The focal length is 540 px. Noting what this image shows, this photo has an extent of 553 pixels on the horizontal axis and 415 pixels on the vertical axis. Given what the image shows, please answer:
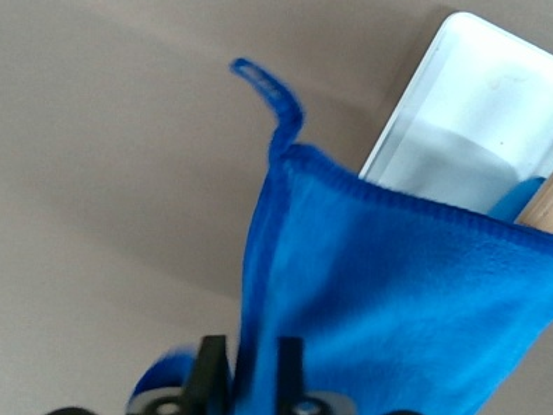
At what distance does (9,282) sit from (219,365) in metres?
0.288

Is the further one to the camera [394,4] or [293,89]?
[293,89]

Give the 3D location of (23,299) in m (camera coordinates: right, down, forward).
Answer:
(-0.178, 0.064, 0.386)

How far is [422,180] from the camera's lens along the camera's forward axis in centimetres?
34.0

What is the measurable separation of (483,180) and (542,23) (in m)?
0.098

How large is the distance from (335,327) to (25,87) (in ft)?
0.826

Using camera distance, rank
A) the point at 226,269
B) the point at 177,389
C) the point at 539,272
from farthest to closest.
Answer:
the point at 226,269
the point at 539,272
the point at 177,389

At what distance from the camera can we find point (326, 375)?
178 mm

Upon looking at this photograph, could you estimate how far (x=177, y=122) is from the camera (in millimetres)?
332

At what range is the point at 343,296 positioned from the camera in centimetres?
17.1

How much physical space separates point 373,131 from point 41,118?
0.204 m

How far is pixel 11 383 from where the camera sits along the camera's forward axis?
417mm

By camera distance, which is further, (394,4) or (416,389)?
(394,4)

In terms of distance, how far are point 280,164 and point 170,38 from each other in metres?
0.189

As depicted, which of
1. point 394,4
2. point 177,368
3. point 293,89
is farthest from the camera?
point 293,89

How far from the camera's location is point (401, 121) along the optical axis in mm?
326

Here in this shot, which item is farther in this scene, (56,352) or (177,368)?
(56,352)

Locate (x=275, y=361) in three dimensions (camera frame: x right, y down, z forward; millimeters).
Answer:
(0, 44, 159)

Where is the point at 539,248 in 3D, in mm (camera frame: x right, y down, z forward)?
(90, 14, 183)

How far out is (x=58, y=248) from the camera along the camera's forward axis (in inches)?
14.53

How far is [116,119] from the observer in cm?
33.1

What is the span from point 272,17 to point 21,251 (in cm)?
22.8

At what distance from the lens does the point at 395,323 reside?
0.583 ft
